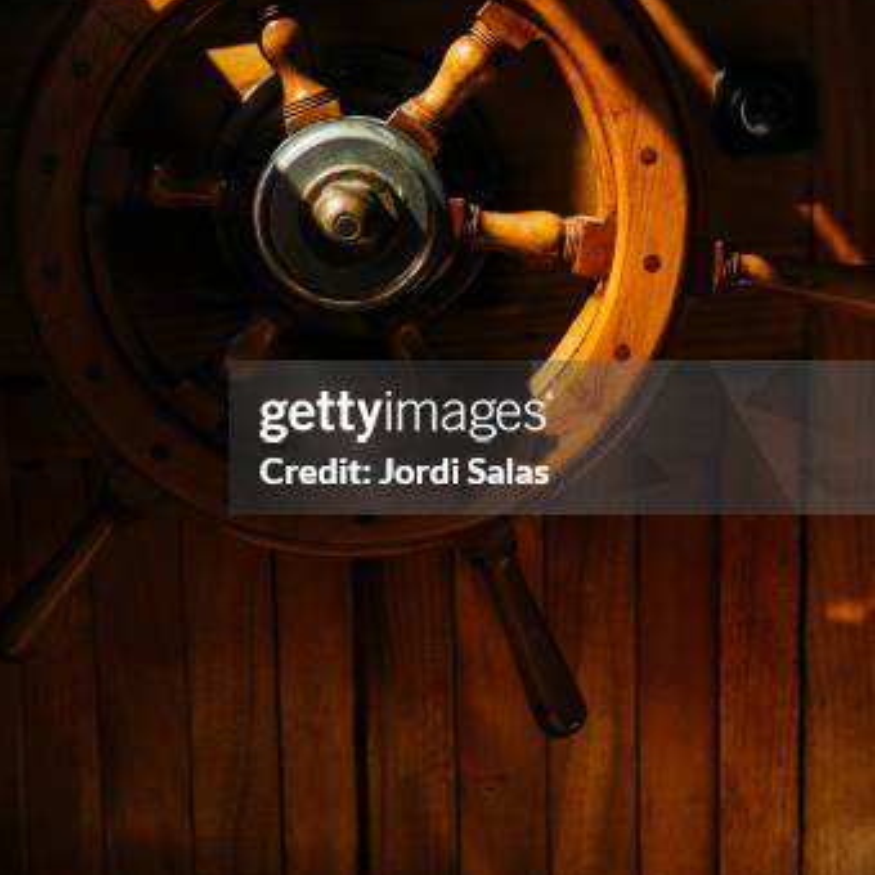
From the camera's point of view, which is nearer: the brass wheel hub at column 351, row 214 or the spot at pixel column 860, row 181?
The brass wheel hub at column 351, row 214

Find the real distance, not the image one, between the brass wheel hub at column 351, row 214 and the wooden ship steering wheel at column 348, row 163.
0.04 m

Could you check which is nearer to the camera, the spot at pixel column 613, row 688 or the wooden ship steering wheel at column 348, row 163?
The wooden ship steering wheel at column 348, row 163

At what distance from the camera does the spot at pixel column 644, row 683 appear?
2.02 m

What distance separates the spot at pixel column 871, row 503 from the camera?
1.99 m

